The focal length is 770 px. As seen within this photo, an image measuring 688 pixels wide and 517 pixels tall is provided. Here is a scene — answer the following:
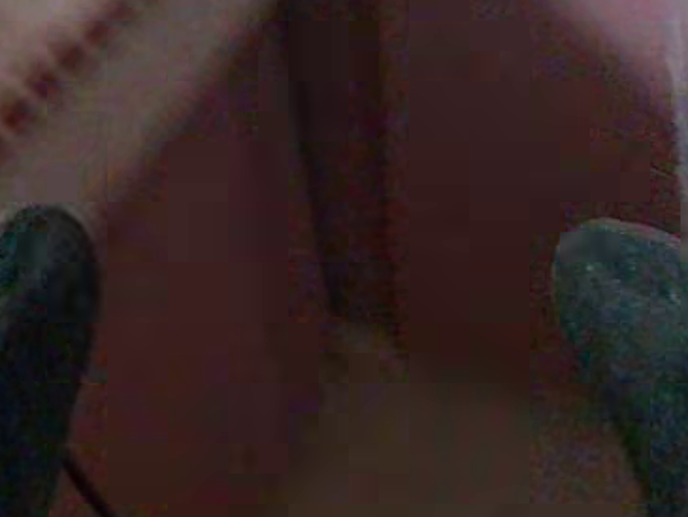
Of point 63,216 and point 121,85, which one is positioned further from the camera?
point 121,85

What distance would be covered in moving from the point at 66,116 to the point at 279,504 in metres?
0.62

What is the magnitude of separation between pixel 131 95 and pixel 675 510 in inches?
13.26

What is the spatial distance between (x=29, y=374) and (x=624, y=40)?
47.8 centimetres

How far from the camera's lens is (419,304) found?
2.686 feet

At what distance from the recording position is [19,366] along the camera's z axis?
0.235 ft

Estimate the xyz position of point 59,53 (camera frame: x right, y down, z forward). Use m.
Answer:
(-0.122, -0.088, 0.316)

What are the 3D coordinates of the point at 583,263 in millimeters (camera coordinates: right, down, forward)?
(30, 1, 97)

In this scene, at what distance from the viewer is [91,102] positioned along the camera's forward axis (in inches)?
13.37

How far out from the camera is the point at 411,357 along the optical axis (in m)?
0.90

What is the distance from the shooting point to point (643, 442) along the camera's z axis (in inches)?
3.30

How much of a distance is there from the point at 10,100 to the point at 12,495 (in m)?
0.26

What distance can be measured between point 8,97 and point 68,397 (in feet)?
0.80

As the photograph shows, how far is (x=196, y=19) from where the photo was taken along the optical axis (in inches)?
16.06

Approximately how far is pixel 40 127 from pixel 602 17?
34.8 cm

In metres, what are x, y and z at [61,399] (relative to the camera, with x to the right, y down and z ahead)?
(-0.032, 0.016, 0.085)

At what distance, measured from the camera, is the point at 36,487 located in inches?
3.04

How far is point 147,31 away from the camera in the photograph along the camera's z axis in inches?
14.50

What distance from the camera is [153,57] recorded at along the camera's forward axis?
0.38m
